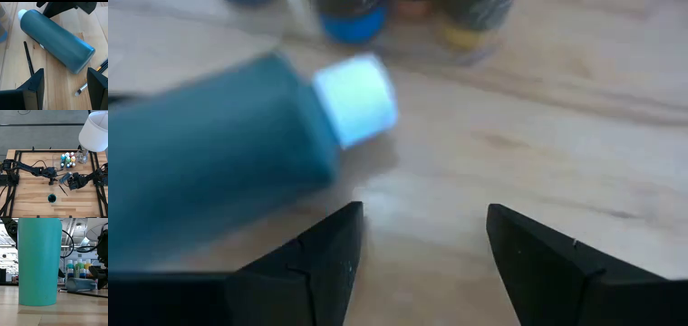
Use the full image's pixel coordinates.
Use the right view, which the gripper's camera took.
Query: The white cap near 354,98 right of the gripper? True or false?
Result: False
